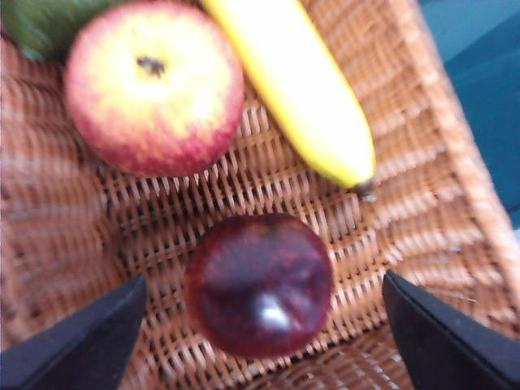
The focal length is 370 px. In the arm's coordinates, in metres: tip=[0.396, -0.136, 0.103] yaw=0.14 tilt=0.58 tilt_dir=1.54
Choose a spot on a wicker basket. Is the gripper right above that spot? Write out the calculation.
Wicker basket: at (456, 203)
Spot straight below the gripper: (266, 283)
Offset right in the image ≈ 0.085 m
Offset up in the image ≈ 0.033 m
Image right, in the arm's axes = (cos(yaw), sin(yaw)) = (cos(0.14), sin(0.14)) = (0.990, 0.140)
Image up, in the arm's axes = (-sin(yaw), cos(yaw)) = (-0.140, 0.990)
Move = offset right × image right + offset up × image up = 0.085 × (0.990, 0.140) + 0.033 × (-0.140, 0.990) = (0.080, 0.045) m
Goal = tip + move = (0.396, -0.136) + (0.080, 0.045) = (0.476, -0.091) m
Length of the move = √(0.080² + 0.045²) = 0.092 m
Lined up (within 0.02 m)? 0.092 ≥ 0.02, so no
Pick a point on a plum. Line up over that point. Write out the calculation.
Plum: at (260, 284)
Spot straight below the gripper: (266, 283)
Offset right in the image ≈ -0.002 m
Offset up in the image ≈ 0.000 m
Image right, in the arm's axes = (cos(yaw), sin(yaw)) = (cos(0.14), sin(0.14)) = (0.990, 0.140)
Image up, in the arm's axes = (-sin(yaw), cos(yaw)) = (-0.140, 0.990)
Move = offset right × image right + offset up × image up = -0.002 × (0.990, 0.140) + 0.000 × (-0.140, 0.990) = (-0.002, 0.000) m
Goal = tip + move = (0.396, -0.136) + (-0.002, 0.000) = (0.394, -0.136) m
Length of the move = √((-0.002)² + 0.000²) = 0.002 m
Lined up before the move (within 0.02 m)? 0.002 < 0.02, so yes
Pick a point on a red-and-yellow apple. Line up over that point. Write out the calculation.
Red-and-yellow apple: at (155, 85)
Spot straight below the gripper: (266, 283)
Offset right in the image ≈ -0.040 m
Offset up in the image ≈ 0.069 m
Image right, in the arm's axes = (cos(yaw), sin(yaw)) = (cos(0.14), sin(0.14)) = (0.990, 0.140)
Image up, in the arm's axes = (-sin(yaw), cos(yaw)) = (-0.140, 0.990)
Move = offset right × image right + offset up × image up = -0.040 × (0.990, 0.140) + 0.069 × (-0.140, 0.990) = (-0.049, 0.063) m
Goal = tip + move = (0.396, -0.136) + (-0.049, 0.063) = (0.347, -0.073) m
Length of the move = √((-0.049)² + 0.063²) = 0.080 m
Lined up before the move (within 0.02 m)? 0.080 ≥ 0.02, so no
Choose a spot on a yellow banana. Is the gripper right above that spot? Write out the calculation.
Yellow banana: at (292, 90)
Spot straight below the gripper: (266, 283)
Offset right in the image ≈ 0.015 m
Offset up in the image ≈ 0.086 m
Image right, in the arm's axes = (cos(yaw), sin(yaw)) = (cos(0.14), sin(0.14)) = (0.990, 0.140)
Image up, in the arm's axes = (-sin(yaw), cos(yaw)) = (-0.140, 0.990)
Move = offset right × image right + offset up × image up = 0.015 × (0.990, 0.140) + 0.086 × (-0.140, 0.990) = (0.003, 0.087) m
Goal = tip + move = (0.396, -0.136) + (0.003, 0.087) = (0.399, -0.049) m
Length of the move = √(0.003² + 0.087²) = 0.087 m
Lined up (within 0.02 m)? 0.087 ≥ 0.02, so no
